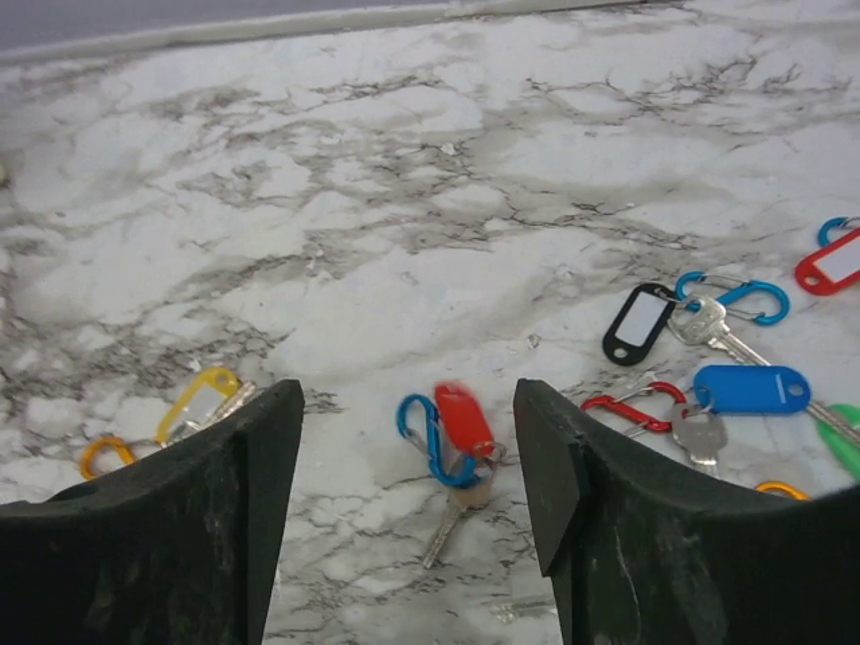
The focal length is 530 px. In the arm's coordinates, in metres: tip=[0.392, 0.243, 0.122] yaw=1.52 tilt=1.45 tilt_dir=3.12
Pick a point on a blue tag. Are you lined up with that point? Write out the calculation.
Blue tag: at (727, 389)
Spot straight below the gripper: (455, 488)
Gap right in the image ≈ 0.123 m
Gap up in the image ≈ 0.035 m
Image right, in the arm's axes = (cos(yaw), sin(yaw)) = (cos(1.52), sin(1.52)) = (0.051, 0.999)
Image up, in the arm's axes = (-sin(yaw), cos(yaw)) = (-0.999, 0.051)
Move = gap right · image right + gap up · image up = 0.123 · (0.051, 0.999) + 0.035 · (-0.999, 0.051) = (-0.029, 0.125) m
Target = tip + move = (0.392, 0.243) + (-0.029, 0.125) = (0.363, 0.368) m
Distance to move = √((-0.029)² + 0.125²) = 0.128 m
Lined up (within 0.02 m)? 0.128 ≥ 0.02, so no
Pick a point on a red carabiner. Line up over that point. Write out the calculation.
Red carabiner: at (608, 402)
Spot straight below the gripper: (455, 488)
Gap right in the image ≈ 0.071 m
Gap up in the image ≈ 0.035 m
Image right, in the arm's axes = (cos(yaw), sin(yaw)) = (cos(1.52), sin(1.52)) = (0.051, 0.999)
Image up, in the arm's axes = (-sin(yaw), cos(yaw)) = (-0.999, 0.051)
Move = gap right · image right + gap up · image up = 0.071 · (0.051, 0.999) + 0.035 · (-0.999, 0.051) = (-0.031, 0.073) m
Target = tip + move = (0.392, 0.243) + (-0.031, 0.073) = (0.361, 0.316) m
Distance to move = √((-0.031)² + 0.073²) = 0.079 m
Already lined up (within 0.02 m)? 0.079 ≥ 0.02, so no
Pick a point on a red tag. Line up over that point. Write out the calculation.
Red tag: at (466, 429)
Spot straight below the gripper: (455, 488)
Gap right in the image ≈ 0.007 m
Gap up in the image ≈ 0.023 m
Image right, in the arm's axes = (cos(yaw), sin(yaw)) = (cos(1.52), sin(1.52)) = (0.051, 0.999)
Image up, in the arm's axes = (-sin(yaw), cos(yaw)) = (-0.999, 0.051)
Move = gap right · image right + gap up · image up = 0.007 · (0.051, 0.999) + 0.023 · (-0.999, 0.051) = (-0.023, 0.008) m
Target = tip + move = (0.392, 0.243) + (-0.023, 0.008) = (0.369, 0.251) m
Distance to move = √((-0.023)² + 0.008²) = 0.024 m
Already lined up (within 0.02 m)? 0.024 ≥ 0.02, so no
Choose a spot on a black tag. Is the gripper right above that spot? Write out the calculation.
Black tag: at (634, 329)
Spot straight below the gripper: (455, 488)
Gap right in the image ≈ 0.091 m
Gap up in the image ≈ 0.072 m
Image right, in the arm's axes = (cos(yaw), sin(yaw)) = (cos(1.52), sin(1.52)) = (0.051, 0.999)
Image up, in the arm's axes = (-sin(yaw), cos(yaw)) = (-0.999, 0.051)
Move = gap right · image right + gap up · image up = 0.091 · (0.051, 0.999) + 0.072 · (-0.999, 0.051) = (-0.067, 0.095) m
Target = tip + move = (0.392, 0.243) + (-0.067, 0.095) = (0.325, 0.338) m
Distance to move = √((-0.067)² + 0.095²) = 0.116 m
Lined up (within 0.02 m)? 0.116 ≥ 0.02, so no
